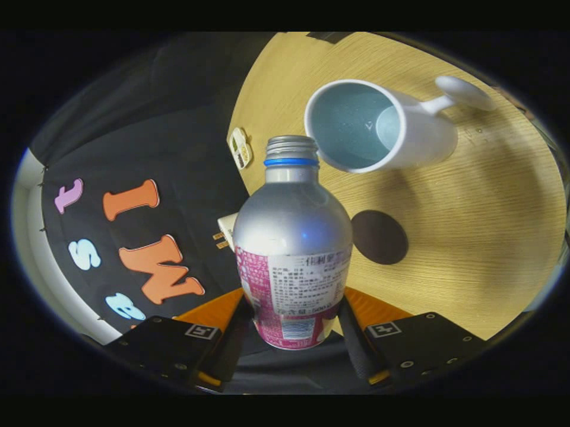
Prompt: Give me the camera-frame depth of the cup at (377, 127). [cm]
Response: 13.8 cm.

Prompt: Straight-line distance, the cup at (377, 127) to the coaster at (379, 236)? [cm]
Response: 14.7 cm.

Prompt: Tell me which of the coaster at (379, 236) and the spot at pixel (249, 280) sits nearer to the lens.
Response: The spot at pixel (249, 280).

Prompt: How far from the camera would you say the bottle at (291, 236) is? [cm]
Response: 8.2 cm.

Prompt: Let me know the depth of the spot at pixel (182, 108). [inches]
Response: 23.5 in.

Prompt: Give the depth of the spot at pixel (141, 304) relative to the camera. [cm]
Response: 54.0 cm.

